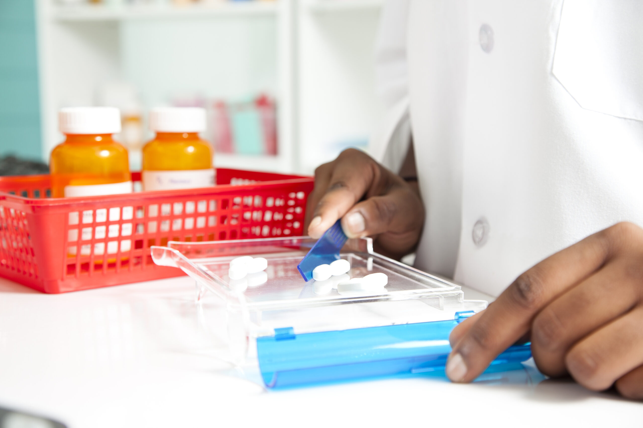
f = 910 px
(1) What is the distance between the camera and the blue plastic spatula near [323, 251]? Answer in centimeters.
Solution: 59.1
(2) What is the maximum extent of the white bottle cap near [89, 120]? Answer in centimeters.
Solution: 4.2
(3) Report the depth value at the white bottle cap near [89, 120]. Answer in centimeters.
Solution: 61.8
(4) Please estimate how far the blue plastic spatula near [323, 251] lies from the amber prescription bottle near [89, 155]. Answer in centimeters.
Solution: 17.8
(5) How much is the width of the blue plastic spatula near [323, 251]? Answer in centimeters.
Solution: 1.7
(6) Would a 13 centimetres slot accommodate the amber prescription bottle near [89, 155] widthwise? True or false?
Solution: true
